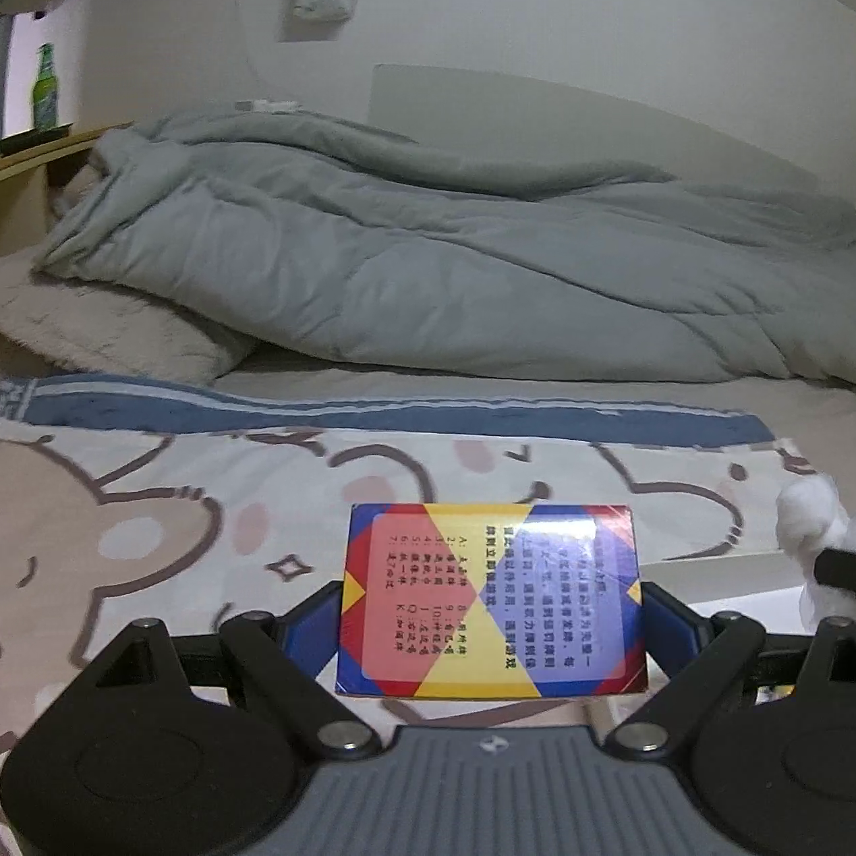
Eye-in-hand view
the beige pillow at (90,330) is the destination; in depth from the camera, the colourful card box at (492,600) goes farther
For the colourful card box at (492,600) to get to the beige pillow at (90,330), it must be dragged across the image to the left.
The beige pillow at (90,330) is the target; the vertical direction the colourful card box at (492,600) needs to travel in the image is up.
